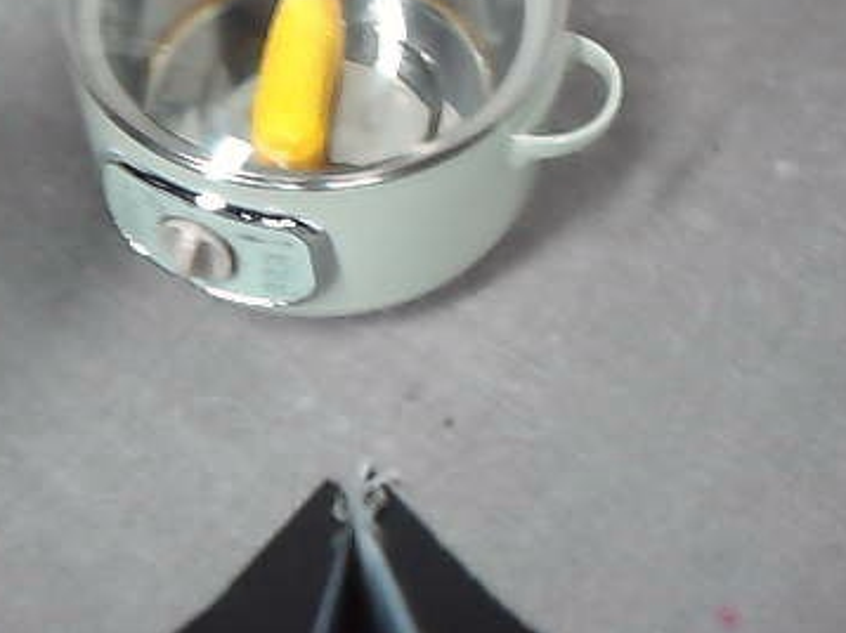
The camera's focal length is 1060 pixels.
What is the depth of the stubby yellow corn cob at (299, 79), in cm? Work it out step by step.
Actual span ≈ 4.0 cm
Edge pixels: (260, 73), (337, 85)
Span in pixels = sqrt((337 - 260)^2 + (85 - 73)^2) = 78 px
Depth = focal length * actual span / span in pixels = 1060 * 4.0 / 78 = 54.4 cm
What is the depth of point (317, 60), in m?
0.545
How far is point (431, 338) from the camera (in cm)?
56.5
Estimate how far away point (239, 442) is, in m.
0.538
